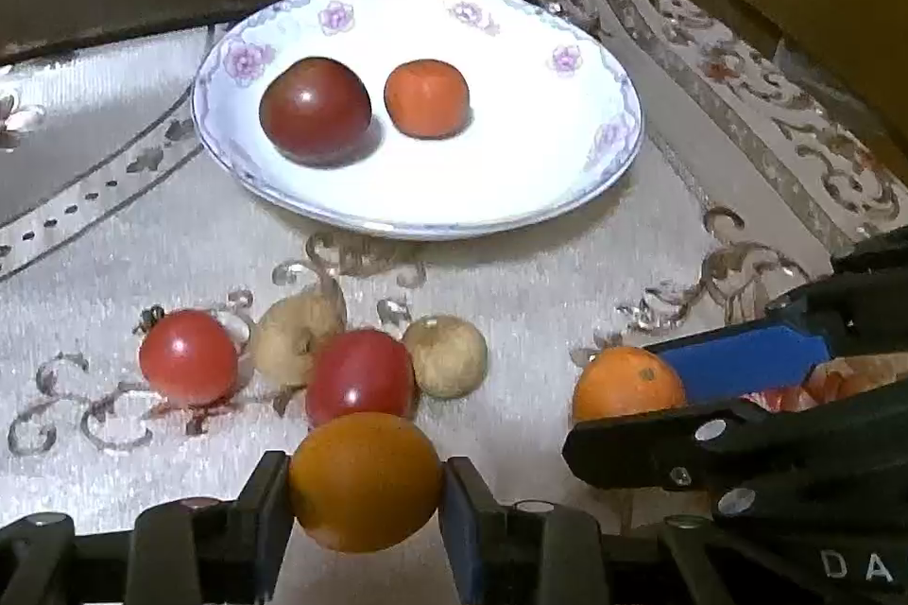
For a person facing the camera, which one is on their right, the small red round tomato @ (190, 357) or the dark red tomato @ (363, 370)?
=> The small red round tomato.
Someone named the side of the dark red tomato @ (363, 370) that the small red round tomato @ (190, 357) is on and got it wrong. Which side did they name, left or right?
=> Right.
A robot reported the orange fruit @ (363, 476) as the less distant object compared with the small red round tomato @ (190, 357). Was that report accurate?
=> Yes.
